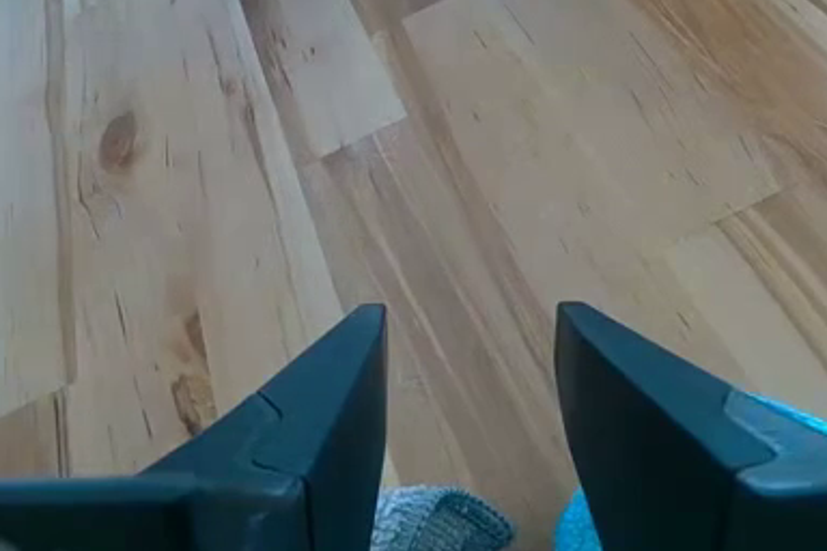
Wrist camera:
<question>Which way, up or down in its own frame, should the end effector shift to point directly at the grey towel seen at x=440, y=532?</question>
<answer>Down.</answer>
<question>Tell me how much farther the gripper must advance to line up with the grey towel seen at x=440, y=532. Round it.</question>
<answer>Approx. 2 centimeters.</answer>
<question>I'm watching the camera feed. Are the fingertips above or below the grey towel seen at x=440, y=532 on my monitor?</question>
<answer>Above.</answer>
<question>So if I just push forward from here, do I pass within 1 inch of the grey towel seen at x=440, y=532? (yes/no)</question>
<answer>No.</answer>
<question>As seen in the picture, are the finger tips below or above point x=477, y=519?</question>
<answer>Above.</answer>
